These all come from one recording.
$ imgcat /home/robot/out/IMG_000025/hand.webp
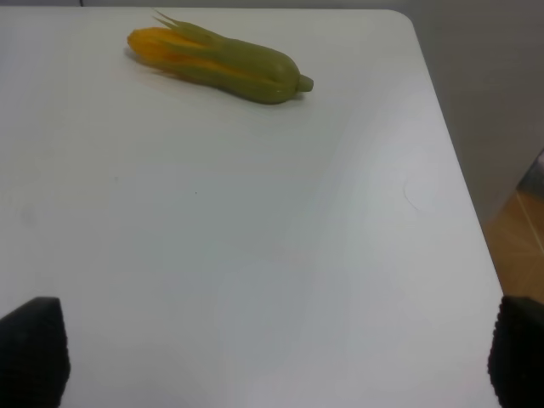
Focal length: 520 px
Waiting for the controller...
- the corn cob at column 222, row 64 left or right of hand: left
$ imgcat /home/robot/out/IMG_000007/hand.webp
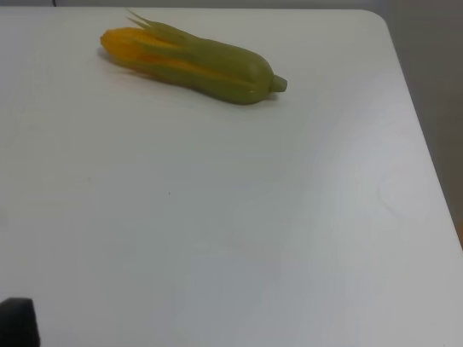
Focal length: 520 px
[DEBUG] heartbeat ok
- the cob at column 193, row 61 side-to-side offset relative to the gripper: left 4.3 cm
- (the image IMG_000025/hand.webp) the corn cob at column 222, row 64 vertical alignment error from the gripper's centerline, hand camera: up 0.3 cm
